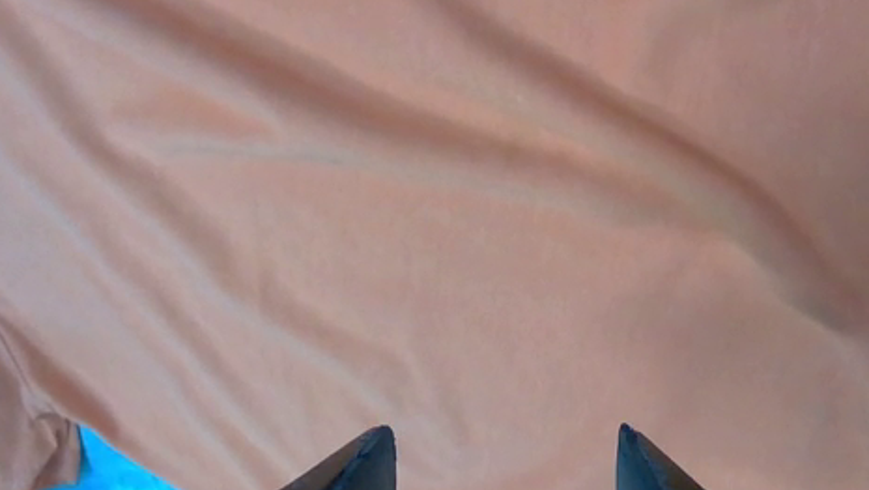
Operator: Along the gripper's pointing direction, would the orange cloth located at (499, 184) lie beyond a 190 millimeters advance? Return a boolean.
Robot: false
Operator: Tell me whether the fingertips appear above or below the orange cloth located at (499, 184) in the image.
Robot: below
